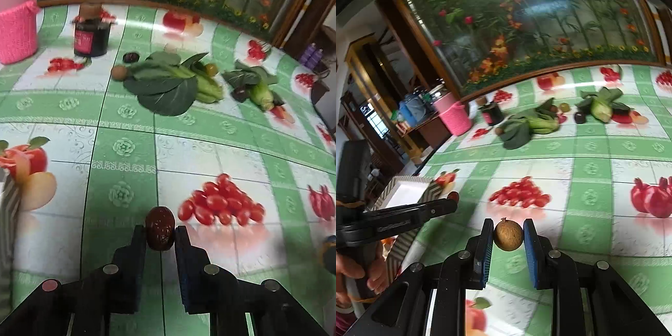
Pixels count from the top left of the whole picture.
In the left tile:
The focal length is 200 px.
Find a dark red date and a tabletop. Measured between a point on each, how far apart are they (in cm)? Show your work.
Dark red date: at (159, 229), depth ≈ 11.9 cm
Tabletop: at (126, 154), depth ≈ 18.0 cm
Difference in the image plane ≈ 6.2 cm
Depth difference = 18.0 - 11.9 = 6.1 cm
Total distance = sqrt(difference in the image plane^2 + depth difference^2) = sqrt(6.2^2 + 6.1^2) = 8.7 cm
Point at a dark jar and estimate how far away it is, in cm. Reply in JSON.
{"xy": [92, 36], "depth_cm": 22.5}
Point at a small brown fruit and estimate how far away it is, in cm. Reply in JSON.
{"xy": [118, 71], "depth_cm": 22.2}
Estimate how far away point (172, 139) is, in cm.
20.3
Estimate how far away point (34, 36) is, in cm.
21.1
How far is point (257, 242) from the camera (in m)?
0.169
